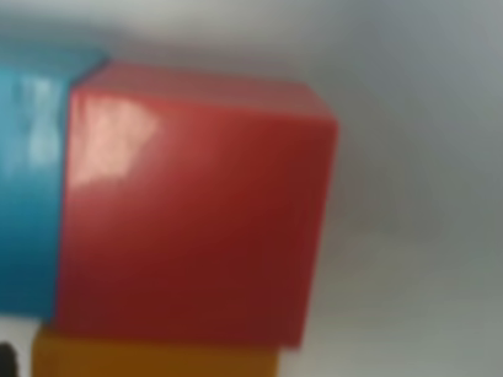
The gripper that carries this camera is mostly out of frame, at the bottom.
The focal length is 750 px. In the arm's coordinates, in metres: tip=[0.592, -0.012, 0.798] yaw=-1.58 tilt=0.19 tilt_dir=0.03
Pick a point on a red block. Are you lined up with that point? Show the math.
Red block: pixel (192, 205)
Where the gripper would land: (263, 353)
Offset right in the image ~ -0.012 m
Offset up in the image ~ 0.026 m
Image right, in the arm's axes = (cos(yaw), sin(yaw)) = (cos(-1.58), sin(-1.58)) = (-0.009, -1.000)
Image up, in the arm's axes = (-sin(yaw), cos(yaw)) = (1.000, -0.009)
Move = offset right * image right + offset up * image up = -0.012 * (-0.009, -1.000) + 0.026 * (1.000, -0.009) = (0.026, 0.012) m
New position = tip + move = (0.592, -0.012) + (0.026, 0.012) = (0.618, 0.000) m
Length of the move = sqrt(0.026**2 + 0.012**2) = 0.029 m
Lined up (within 0.02 m)? 0.029 >= 0.02, so no
